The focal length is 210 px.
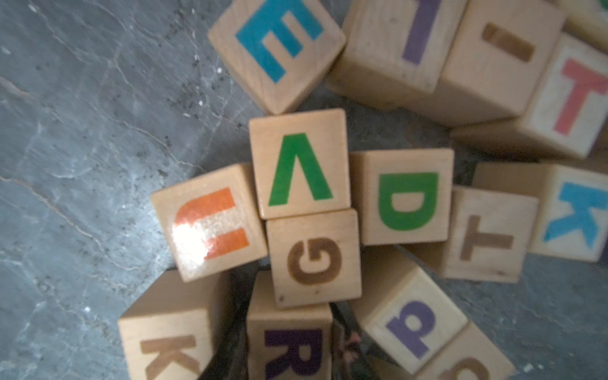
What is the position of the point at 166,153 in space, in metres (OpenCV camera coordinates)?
(-0.055, -0.015, 0.092)

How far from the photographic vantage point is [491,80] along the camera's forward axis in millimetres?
65

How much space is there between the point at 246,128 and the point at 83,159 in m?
0.07

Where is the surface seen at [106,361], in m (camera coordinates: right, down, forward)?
(-0.093, 0.079, 0.105)

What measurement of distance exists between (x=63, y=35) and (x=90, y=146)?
0.132 feet

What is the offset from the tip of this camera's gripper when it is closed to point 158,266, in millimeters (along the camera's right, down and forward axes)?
(-64, -17, 4)

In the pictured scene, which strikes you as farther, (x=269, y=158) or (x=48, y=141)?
(x=48, y=141)

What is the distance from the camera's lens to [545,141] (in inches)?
2.76

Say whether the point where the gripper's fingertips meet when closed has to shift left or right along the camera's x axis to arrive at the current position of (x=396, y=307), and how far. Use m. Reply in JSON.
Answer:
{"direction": "right", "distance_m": 0.036}

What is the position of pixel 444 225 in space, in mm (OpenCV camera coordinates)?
(51, 11, 72)

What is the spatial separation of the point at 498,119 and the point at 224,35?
0.09 meters

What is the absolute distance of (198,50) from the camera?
8.6 cm

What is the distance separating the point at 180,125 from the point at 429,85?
0.306 ft

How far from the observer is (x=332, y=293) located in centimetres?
7.3

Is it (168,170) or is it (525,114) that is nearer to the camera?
(525,114)

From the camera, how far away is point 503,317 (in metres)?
0.11

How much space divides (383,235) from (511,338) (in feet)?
0.38

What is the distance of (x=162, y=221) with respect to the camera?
0.07 metres

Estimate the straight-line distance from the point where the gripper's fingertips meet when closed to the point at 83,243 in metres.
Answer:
0.10

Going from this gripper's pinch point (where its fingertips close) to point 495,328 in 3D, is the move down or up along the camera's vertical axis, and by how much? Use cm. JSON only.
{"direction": "down", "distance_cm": 1.9}

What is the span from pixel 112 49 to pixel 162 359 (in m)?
0.11

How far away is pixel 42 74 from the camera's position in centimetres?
8.5

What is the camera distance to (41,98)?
86 mm

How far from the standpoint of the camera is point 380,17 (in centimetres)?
6.1
